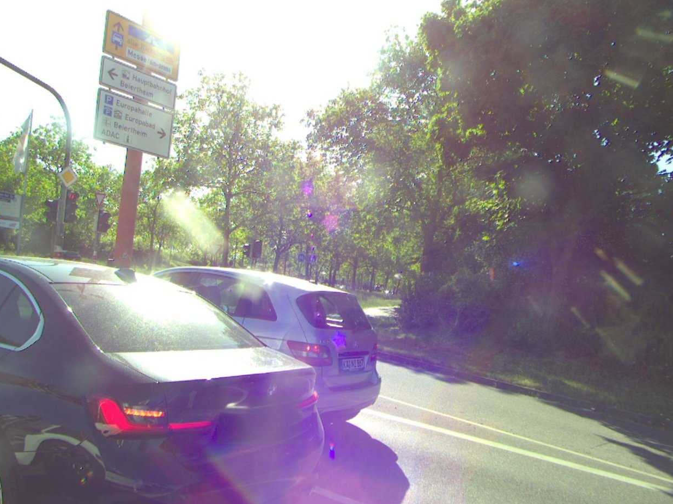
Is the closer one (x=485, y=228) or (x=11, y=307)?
(x=11, y=307)

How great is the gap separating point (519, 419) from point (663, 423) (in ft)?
9.60

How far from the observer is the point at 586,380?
1201 centimetres

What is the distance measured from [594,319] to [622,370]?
1620 mm

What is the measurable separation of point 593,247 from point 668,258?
183cm

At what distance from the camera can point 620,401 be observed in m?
10.2

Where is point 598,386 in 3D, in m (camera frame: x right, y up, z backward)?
(5.59, -2.78, -11.63)

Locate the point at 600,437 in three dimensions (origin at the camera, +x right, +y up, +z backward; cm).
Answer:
(377, -255, -769)

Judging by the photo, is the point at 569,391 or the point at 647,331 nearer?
the point at 569,391

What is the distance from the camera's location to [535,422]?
26.6ft

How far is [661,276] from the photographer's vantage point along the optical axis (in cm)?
1455

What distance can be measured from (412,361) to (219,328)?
403 inches

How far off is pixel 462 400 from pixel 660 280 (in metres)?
8.63

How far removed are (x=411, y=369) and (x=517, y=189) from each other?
187 inches

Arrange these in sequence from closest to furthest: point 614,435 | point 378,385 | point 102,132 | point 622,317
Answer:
point 378,385
point 614,435
point 102,132
point 622,317

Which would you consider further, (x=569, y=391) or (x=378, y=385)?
(x=569, y=391)

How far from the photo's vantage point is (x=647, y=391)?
11.3m

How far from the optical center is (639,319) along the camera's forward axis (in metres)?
13.0

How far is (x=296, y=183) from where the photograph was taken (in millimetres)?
34604

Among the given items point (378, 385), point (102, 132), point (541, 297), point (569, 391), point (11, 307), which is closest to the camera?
point (11, 307)

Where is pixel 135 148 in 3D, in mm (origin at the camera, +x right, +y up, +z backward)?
(-4920, 2412, -13102)

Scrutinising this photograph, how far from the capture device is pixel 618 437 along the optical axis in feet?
25.6

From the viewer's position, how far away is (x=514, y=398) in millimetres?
10100
